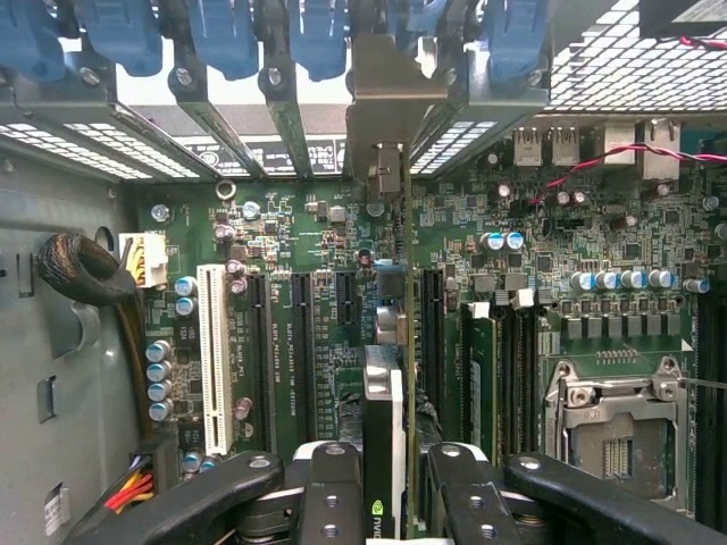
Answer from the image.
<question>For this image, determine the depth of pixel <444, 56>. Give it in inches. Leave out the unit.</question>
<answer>4.1</answer>
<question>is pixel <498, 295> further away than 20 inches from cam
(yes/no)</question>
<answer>no</answer>
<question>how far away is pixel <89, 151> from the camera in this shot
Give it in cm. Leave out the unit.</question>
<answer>14.3</answer>
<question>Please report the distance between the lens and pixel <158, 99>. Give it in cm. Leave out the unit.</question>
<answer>10.6</answer>
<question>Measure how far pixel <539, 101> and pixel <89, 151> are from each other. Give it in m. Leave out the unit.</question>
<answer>0.136</answer>
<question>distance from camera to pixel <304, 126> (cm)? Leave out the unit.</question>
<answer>12.7</answer>
